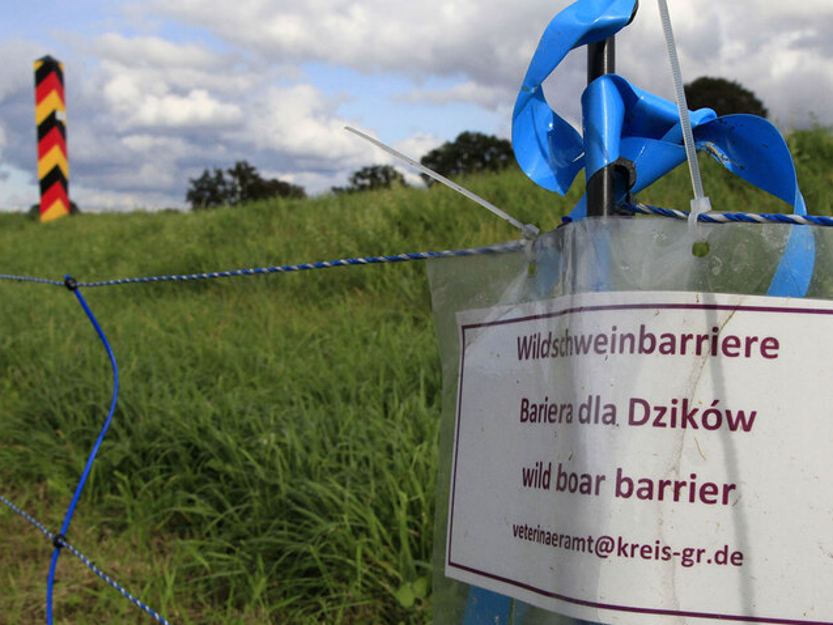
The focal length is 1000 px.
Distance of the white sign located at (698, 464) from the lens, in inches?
16.7 inches
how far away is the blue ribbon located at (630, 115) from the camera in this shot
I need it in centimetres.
48.5 centimetres
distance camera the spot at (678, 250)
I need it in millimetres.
431 millimetres
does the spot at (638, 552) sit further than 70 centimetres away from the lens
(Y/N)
N
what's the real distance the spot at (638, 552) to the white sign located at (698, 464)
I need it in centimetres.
4.6 centimetres
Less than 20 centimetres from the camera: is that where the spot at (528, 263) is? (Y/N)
N
